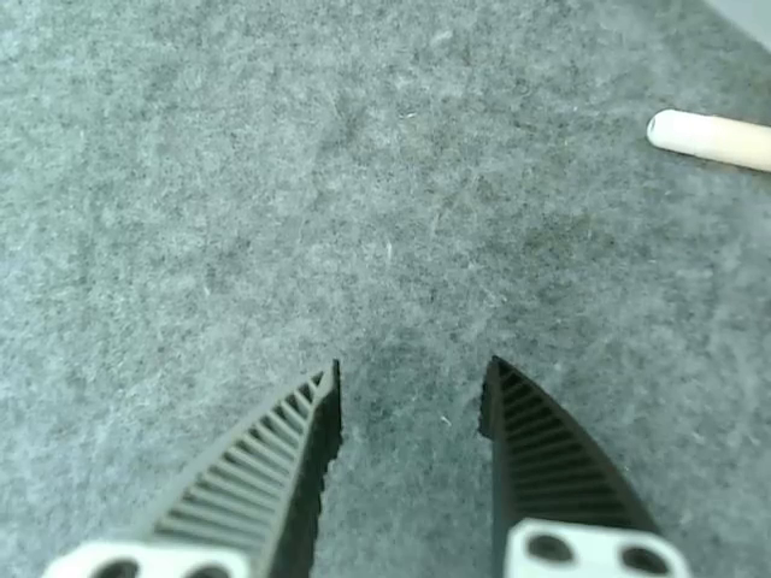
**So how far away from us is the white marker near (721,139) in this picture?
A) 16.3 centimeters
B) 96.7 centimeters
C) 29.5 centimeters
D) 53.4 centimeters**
A)

